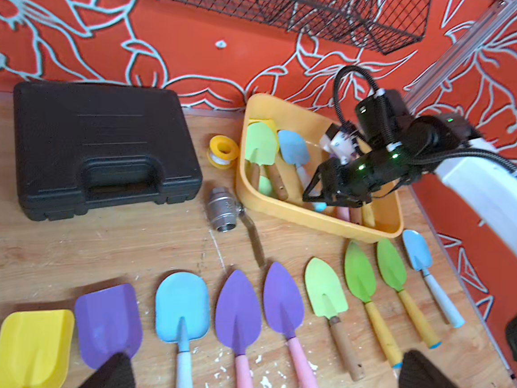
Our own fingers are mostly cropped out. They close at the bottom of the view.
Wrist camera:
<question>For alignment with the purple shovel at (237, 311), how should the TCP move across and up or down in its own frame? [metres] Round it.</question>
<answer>Left by 0.04 metres and down by 0.26 metres.</answer>
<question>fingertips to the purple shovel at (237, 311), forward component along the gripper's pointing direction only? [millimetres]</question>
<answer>Approximately 267 millimetres.</answer>
